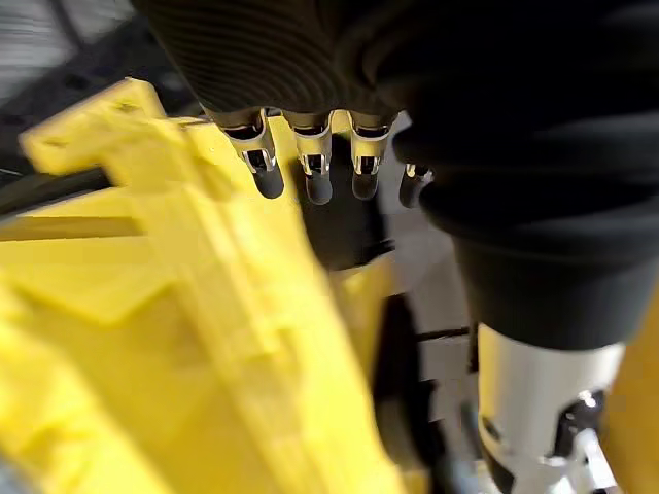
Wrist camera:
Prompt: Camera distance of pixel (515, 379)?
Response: ~7.5 cm

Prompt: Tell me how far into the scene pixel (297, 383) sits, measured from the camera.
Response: ~22.6 cm

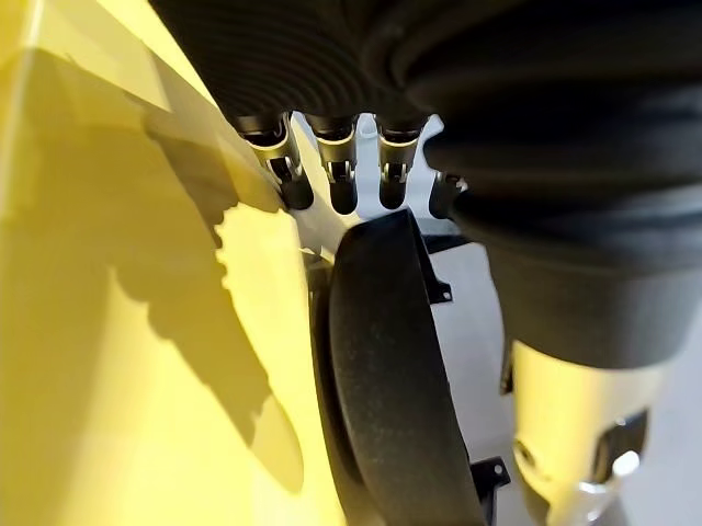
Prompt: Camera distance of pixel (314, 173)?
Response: ~25.8 cm

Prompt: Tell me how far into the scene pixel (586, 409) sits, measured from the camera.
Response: ~7.1 cm

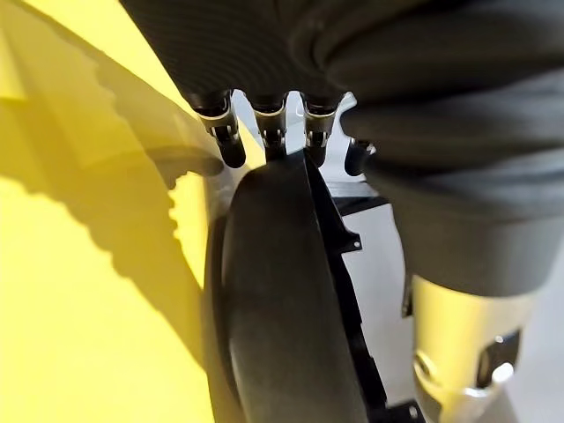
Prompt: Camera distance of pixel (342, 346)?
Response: ~9.4 cm

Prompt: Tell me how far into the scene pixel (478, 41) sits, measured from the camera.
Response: ~4.4 cm

